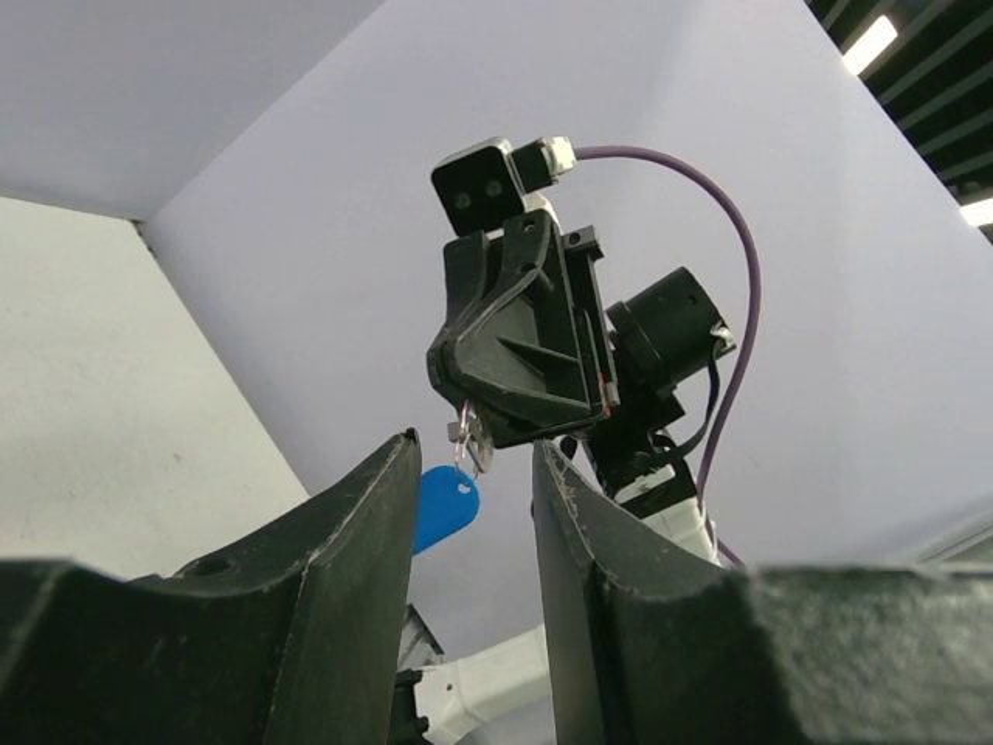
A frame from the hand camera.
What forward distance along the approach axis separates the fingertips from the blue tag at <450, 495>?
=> Still 0.5 in.
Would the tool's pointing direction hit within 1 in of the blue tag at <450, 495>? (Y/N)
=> N
